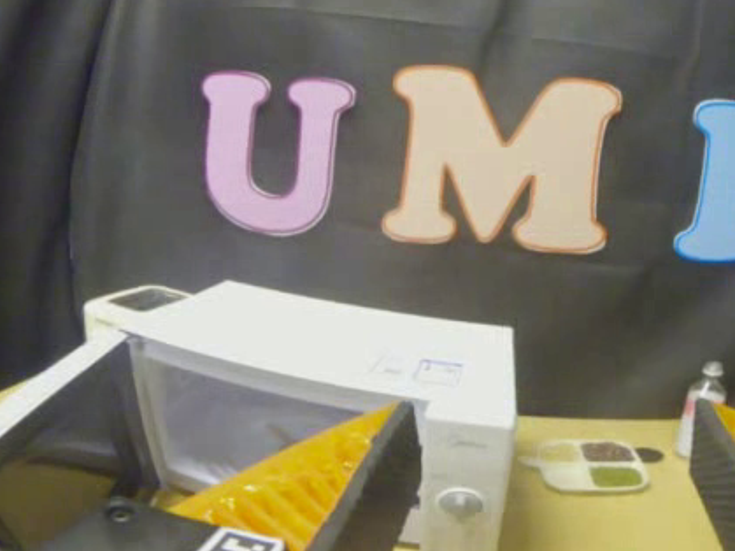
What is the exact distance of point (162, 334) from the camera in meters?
0.61

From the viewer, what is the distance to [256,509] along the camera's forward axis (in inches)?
4.39

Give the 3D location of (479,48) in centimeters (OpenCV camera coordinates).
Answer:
(17.1, -42.5, 85.5)

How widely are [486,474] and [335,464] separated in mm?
430

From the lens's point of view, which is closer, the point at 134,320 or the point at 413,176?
the point at 134,320

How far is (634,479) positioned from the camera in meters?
0.73

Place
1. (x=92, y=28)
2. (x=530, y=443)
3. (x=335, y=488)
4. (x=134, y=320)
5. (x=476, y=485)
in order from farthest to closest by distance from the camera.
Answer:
(x=92, y=28) > (x=530, y=443) > (x=134, y=320) > (x=476, y=485) > (x=335, y=488)

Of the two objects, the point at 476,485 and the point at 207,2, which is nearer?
the point at 476,485

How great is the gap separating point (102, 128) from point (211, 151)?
0.935ft

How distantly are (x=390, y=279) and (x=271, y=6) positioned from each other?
0.60 metres

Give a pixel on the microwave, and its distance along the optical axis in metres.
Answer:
(325, 399), 0.554 metres

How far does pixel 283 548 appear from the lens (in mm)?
90

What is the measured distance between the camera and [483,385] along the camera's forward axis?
1.874 ft

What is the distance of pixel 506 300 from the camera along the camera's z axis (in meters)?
0.94

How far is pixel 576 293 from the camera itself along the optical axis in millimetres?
905

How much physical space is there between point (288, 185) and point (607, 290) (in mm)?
589

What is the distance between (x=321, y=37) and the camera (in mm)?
922

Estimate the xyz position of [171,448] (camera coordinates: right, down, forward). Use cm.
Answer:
(-26.1, 24.7, 65.6)
